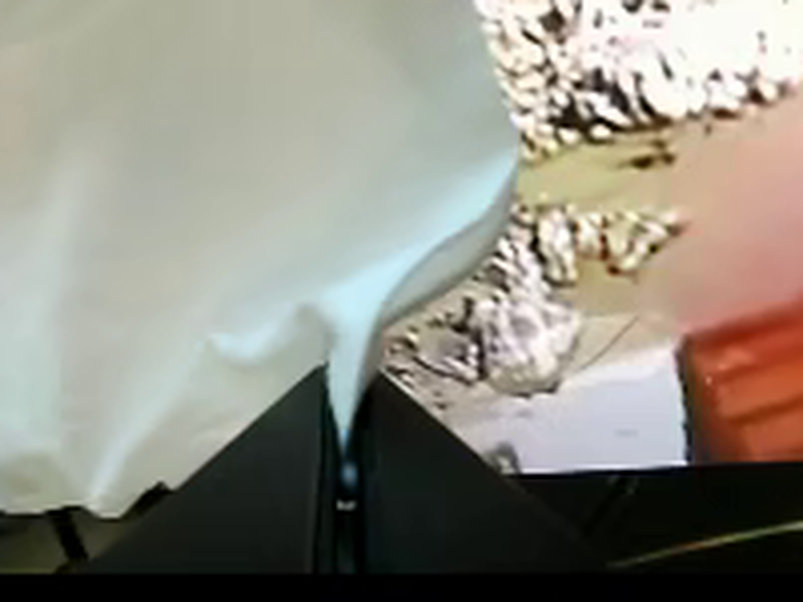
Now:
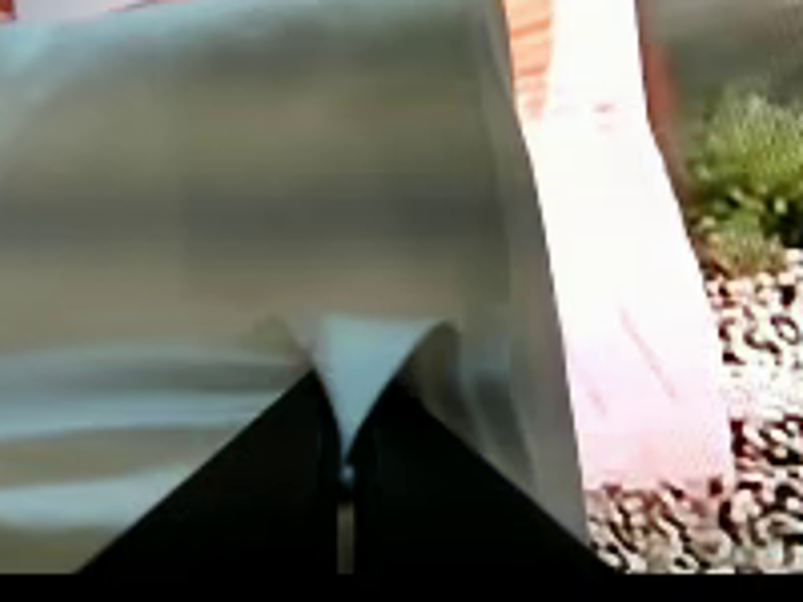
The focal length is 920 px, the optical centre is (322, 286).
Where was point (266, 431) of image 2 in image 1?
on the gripper
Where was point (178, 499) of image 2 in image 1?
on the gripper
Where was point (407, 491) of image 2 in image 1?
on the gripper
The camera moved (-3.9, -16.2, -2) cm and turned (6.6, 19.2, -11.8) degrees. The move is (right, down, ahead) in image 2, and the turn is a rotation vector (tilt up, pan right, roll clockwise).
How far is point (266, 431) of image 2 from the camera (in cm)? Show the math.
Match in image 1: it moves with the camera, so can't triangulate
Depth ≈ 13.4 cm
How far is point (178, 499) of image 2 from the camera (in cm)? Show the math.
Match in image 1: it moves with the camera, so can't triangulate
Depth ≈ 11.1 cm
